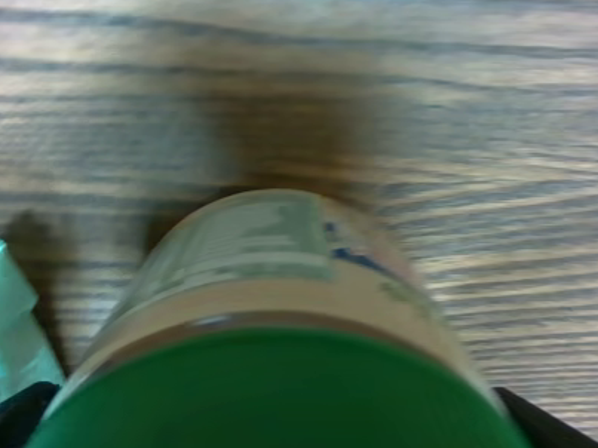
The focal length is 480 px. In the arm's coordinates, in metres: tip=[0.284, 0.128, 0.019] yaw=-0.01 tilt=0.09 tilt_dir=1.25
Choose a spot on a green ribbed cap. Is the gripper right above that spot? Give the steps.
Green ribbed cap: at (260, 414)
Spot straight below the gripper: (272, 335)
Error right in the picture ≈ -0.002 m
Error up in the picture ≈ 0.028 m, after correcting for the viewing angle (in raw pixels, the point is below the landing spot)
Picture right, in the arm's axes = (cos(yaw), sin(yaw)) = (cos(-0.01), sin(-0.01)) = (1.000, -0.010)
Picture up, in the arm's axes = (-sin(yaw), cos(yaw)) = (0.010, 1.000)
Move = error right × picture right + error up × picture up = -0.002 × (1.000, -0.010) + 0.028 × (0.010, 1.000) = (-0.002, 0.028) m
Goal = tip + move = (0.284, 0.128) + (-0.002, 0.028) = (0.282, 0.156) m
Distance to move = √((-0.002)² + 0.028²) = 0.028 m
Lined up (within 0.02 m)? 0.028 ≥ 0.02, so no
